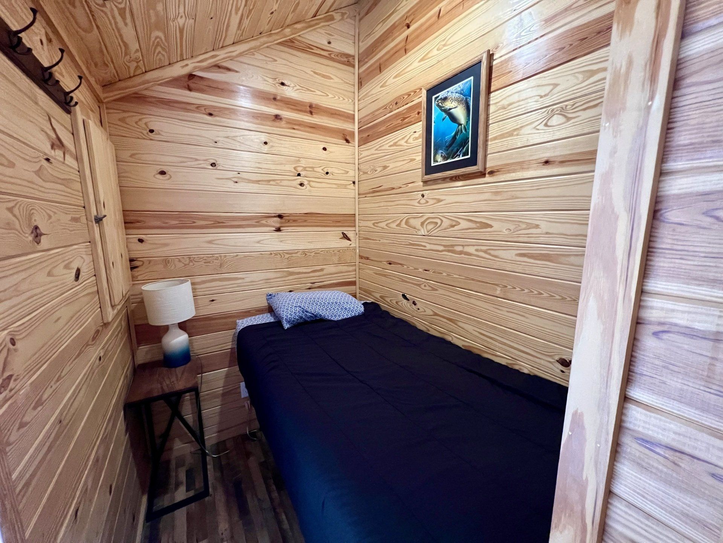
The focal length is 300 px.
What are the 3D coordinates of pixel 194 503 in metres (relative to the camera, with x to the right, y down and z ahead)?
(-0.85, 1.18, 1.54)

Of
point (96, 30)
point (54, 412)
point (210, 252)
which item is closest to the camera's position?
point (54, 412)

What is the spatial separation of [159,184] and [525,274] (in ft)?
6.46

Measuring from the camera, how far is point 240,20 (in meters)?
1.59

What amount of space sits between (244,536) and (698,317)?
1.78 metres

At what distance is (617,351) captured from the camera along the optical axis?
0.40m

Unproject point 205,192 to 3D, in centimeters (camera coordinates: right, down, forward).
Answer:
(-95, -48, 185)

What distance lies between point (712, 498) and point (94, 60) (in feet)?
7.15

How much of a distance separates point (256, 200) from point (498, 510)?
1930 mm

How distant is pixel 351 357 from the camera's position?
4.85 feet

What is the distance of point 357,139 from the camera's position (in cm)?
230

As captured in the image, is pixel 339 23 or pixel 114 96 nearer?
pixel 114 96

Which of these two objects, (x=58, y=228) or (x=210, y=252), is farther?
(x=210, y=252)

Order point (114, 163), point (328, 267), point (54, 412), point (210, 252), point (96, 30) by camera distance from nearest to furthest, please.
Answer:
point (54, 412) < point (96, 30) < point (114, 163) < point (210, 252) < point (328, 267)

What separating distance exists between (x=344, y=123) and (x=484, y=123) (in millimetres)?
1189

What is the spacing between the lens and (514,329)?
52.6 inches

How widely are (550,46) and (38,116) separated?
1627 millimetres

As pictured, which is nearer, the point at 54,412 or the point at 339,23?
the point at 54,412

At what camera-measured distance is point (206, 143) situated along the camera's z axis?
1824 millimetres

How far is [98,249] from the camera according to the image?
111cm

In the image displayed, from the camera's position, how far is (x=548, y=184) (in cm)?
117

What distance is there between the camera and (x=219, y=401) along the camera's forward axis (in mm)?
2016

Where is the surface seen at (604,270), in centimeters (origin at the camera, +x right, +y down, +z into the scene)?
(32, 0, 40)
